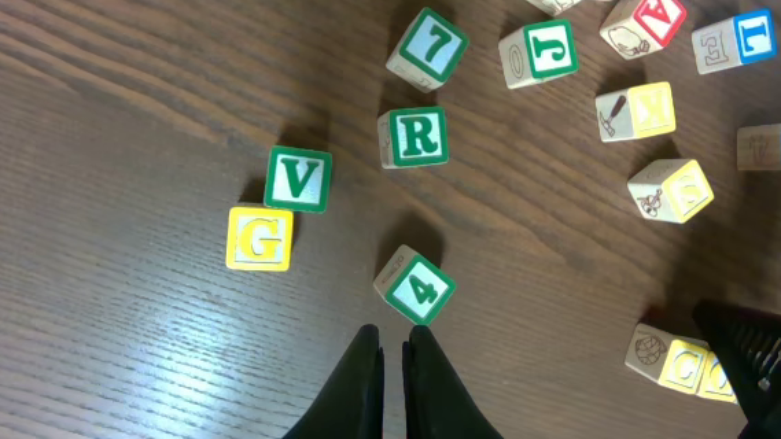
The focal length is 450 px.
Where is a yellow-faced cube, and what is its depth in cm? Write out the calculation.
Location: (260, 227)
Endpoints: (228, 237), (291, 242)
Apparent span = sqrt((291 - 228)**2 + (242 - 237)**2) = 63 px
Actual span ~ 3.0 cm
Distance from the camera = focal length * actual span / apparent span = 450 * 3.0 / 63 = 21.4 cm
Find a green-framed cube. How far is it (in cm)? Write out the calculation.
Location: (299, 166)
Endpoints: (294, 211), (302, 149)
Apparent span = sqrt((302 - 294)**2 + (211 - 149)**2) = 63 px
Actual span ~ 3.0 cm
Distance from the camera = focal length * actual span / apparent span = 450 * 3.0 / 63 = 21.4 cm
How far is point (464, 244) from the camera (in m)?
0.273
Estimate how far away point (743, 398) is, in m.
0.248
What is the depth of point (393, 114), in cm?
22.9
